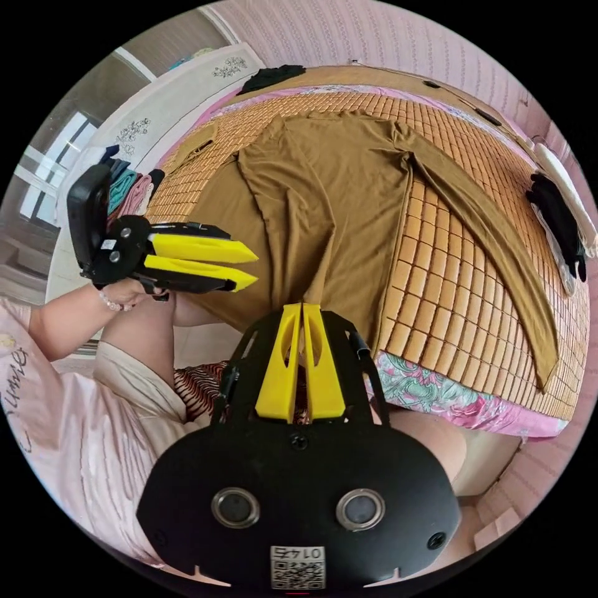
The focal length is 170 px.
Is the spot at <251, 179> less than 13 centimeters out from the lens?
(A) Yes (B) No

(B)

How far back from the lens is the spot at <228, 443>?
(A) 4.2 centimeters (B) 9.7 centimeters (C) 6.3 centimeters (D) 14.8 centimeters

(A)

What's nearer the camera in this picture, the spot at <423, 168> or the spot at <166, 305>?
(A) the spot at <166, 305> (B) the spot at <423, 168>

(B)

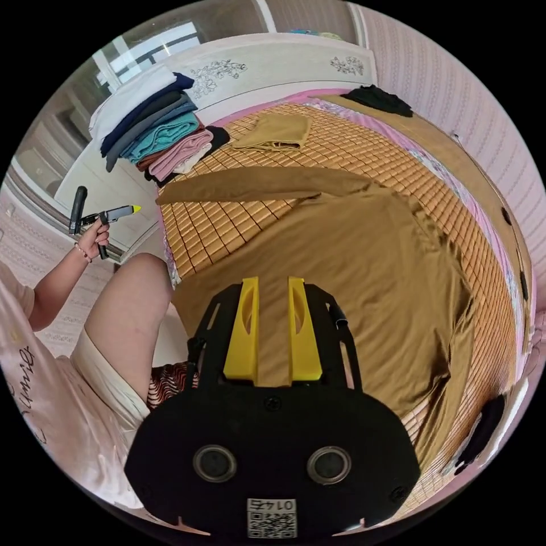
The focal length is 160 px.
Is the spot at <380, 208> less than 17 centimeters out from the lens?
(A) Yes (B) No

(B)

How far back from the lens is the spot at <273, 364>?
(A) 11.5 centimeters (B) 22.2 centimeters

(B)

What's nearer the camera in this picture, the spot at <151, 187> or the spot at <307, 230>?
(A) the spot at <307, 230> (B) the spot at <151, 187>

(A)

